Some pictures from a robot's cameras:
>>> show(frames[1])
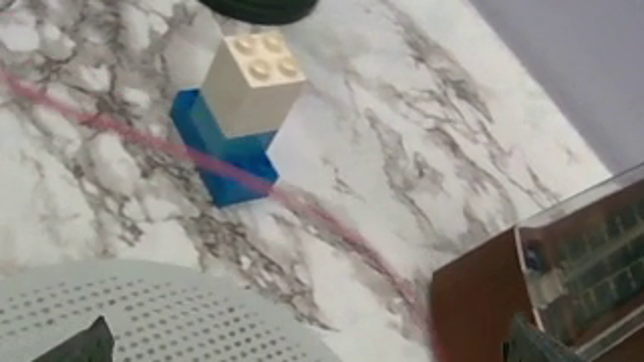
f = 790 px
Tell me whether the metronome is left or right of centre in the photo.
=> right
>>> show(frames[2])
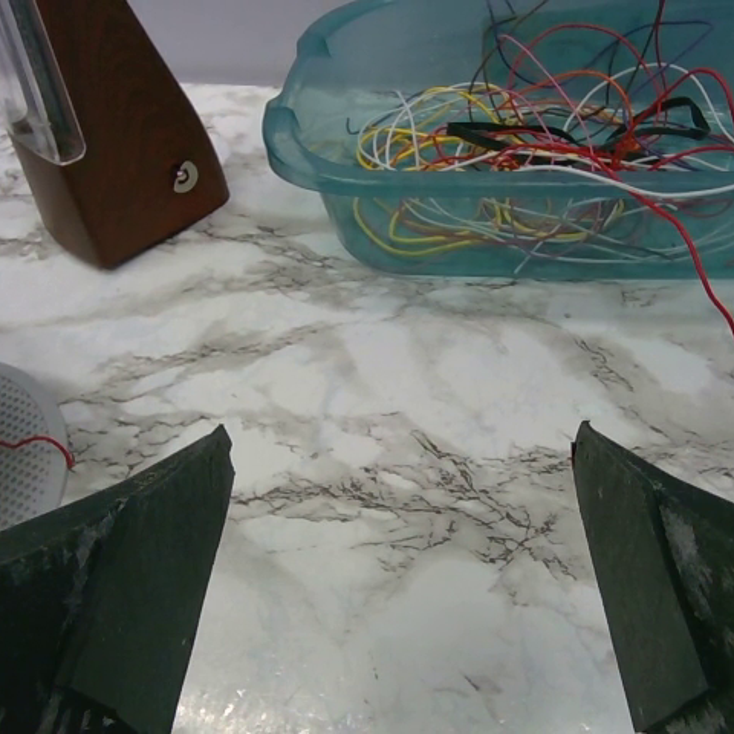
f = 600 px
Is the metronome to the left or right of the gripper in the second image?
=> left
